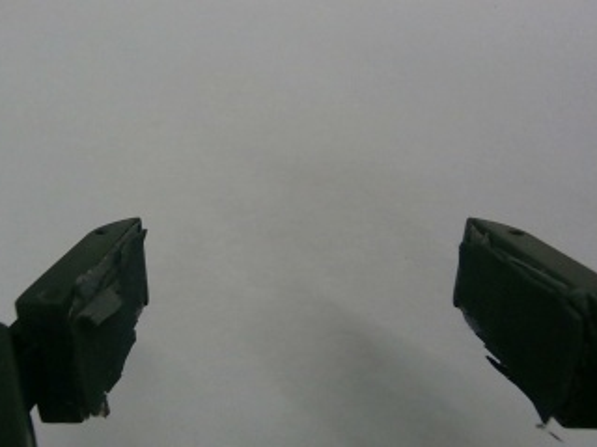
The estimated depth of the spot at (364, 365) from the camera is 0.13 metres.
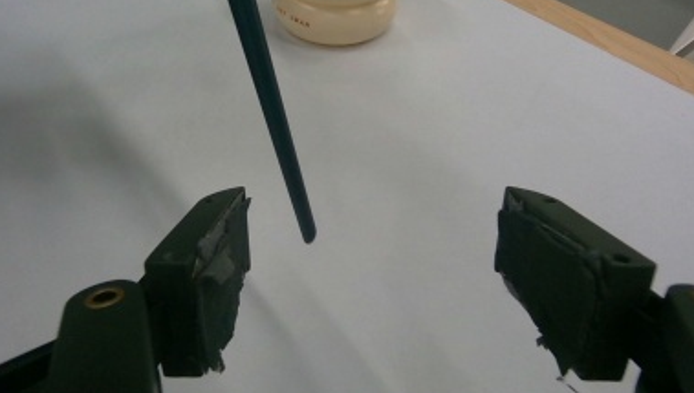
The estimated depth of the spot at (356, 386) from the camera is 0.16 metres.
